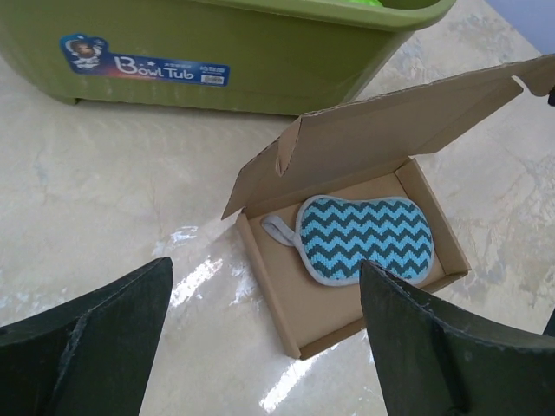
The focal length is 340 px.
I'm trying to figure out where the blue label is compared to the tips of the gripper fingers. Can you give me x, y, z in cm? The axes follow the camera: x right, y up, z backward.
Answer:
(-13.3, 13.8, -9.4)
